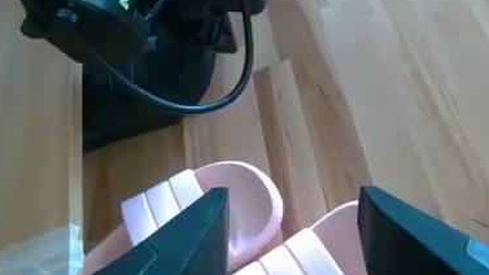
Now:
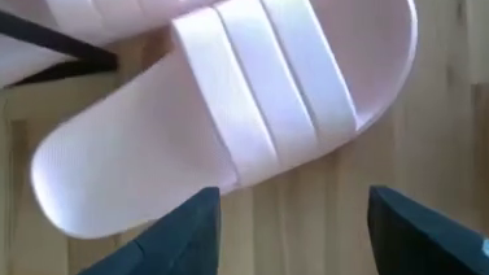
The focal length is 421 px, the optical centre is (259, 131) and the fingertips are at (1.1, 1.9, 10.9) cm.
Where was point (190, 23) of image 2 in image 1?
out of view
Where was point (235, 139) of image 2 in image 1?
out of view
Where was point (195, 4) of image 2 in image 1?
[245, 259]
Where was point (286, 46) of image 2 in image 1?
out of view
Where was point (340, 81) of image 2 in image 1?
out of view
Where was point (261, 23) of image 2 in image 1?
[294, 269]
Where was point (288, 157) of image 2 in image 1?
out of view
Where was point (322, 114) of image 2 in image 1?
out of view
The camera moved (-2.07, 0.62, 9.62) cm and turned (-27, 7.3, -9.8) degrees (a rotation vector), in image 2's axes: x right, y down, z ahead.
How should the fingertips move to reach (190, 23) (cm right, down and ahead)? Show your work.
Same point in image 1: out of view, so can't triangulate
Estimated depth ≈ 21.2 cm
Right of the camera = (x − centre x) × depth ÷ focal length = (190 − 259) × 21.2 ÷ 421 = -3.5 cm
Down from the camera = (y − centre y) × depth ÷ focal length = (23 − 131) × 21.2 ÷ 421 = -5.4 cm
Offset = (right, down, depth) − fingertips = (-3.5, -5.4, 21.2) − (1.1, 1.9, 10.9) = (-4.6, -7.3, 10.3) cm
Between the fingers? no
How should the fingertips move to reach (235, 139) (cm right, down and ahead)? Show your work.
Same point in image 1: out of view, so can't triangulate
Estimated depth ≈ 21.0 cm
Right of the camera = (x − centre x) × depth ÷ focal length = (235 − 259) × 21.0 ÷ 421 = -1.2 cm
Down from the camera = (y − centre y) × depth ÷ focal length = (139 − 131) × 21.0 ÷ 421 = 0.4 cm
Offset = (right, down, depth) − fingertips = (-1.2, 0.4, 21.0) − (1.1, 1.9, 10.9) = (-2.3, -1.5, 10.1) cm
Between the fingers? no
